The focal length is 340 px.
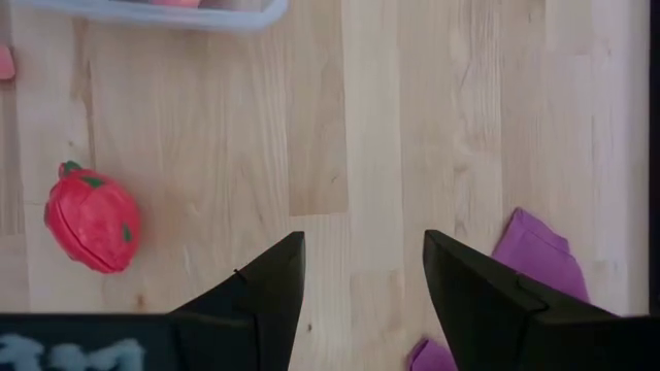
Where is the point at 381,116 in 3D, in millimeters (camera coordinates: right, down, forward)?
(41, -58, 275)

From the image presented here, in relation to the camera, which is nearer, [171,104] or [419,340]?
[171,104]

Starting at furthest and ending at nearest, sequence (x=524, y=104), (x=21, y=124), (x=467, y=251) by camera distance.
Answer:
(x=524, y=104) → (x=21, y=124) → (x=467, y=251)

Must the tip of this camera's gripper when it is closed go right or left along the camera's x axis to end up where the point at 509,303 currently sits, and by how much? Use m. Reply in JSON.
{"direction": "right", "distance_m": 0.022}

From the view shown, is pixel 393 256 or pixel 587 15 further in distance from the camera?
pixel 587 15

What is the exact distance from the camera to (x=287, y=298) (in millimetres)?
80

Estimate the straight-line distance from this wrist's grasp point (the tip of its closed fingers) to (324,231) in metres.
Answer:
0.163

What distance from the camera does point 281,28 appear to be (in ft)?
0.852

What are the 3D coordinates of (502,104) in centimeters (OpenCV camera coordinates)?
(15.2, -7.3, 29.2)

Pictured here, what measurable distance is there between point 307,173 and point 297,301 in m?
0.181

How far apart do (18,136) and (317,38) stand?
0.745 feet

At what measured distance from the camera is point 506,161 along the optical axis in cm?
29.5

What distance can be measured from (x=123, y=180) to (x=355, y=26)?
8.48 inches

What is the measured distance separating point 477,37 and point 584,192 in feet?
0.571

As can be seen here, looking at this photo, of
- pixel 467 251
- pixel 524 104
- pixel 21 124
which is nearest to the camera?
pixel 467 251

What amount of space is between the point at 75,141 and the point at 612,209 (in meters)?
0.460

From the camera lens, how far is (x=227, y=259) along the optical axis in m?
0.258

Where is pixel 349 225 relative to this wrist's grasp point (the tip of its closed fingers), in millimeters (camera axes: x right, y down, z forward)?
(4, 13, 164)

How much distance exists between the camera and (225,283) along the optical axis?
0.227 ft

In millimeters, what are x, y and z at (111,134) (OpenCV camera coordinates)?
(-160, -39, 242)

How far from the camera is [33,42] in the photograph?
0.232 metres

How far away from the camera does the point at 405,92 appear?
27.8cm

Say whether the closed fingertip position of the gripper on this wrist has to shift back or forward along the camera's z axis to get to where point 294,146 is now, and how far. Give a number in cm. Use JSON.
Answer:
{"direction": "forward", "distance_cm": 15.5}

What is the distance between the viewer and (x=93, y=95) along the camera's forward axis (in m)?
0.239

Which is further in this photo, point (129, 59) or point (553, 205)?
point (553, 205)

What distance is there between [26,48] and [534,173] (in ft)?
1.351

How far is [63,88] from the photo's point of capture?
0.236m
